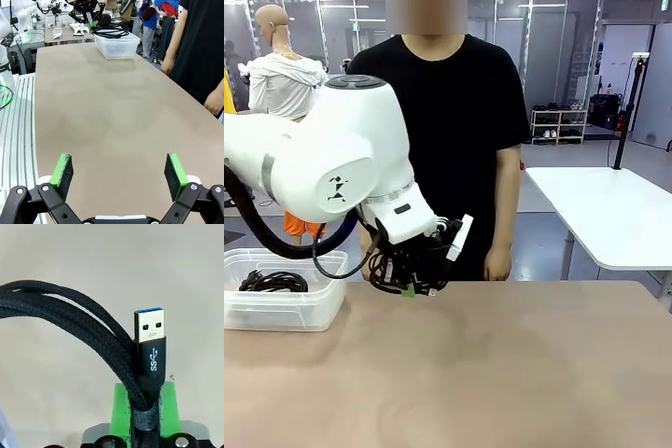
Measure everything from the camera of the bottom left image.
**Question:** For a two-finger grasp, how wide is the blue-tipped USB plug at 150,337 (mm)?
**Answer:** Roughly 12 mm.

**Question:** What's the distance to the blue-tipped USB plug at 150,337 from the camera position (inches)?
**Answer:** Roughly 5.1 in.

